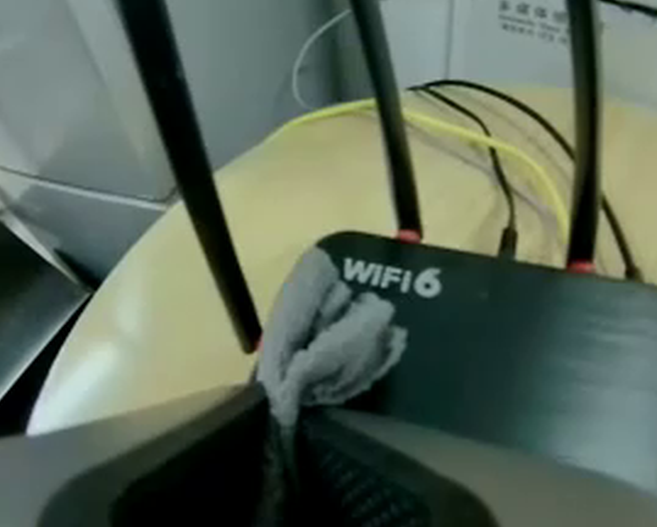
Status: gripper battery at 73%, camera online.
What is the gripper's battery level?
The gripper's battery is at 73%.
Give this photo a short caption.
A gripper holds a grey cloth against a black WiFi 6 router.
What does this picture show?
It shows a gripper's jaws holding a grey cloth over the corner of a black router on a pale yellow surface.
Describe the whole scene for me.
A black router with upright antennas sits on a pale yellow, rounded surface, with yellow and black cables behind it. A gripper at the bottom of the view pinches a bunched grey cloth at the router's edge. Grey and white surfaces fill the background.
How much more remote from the camera is the point at (565, 298) than the point at (584, 394), in centimeters? Leave out the unit.
2.1
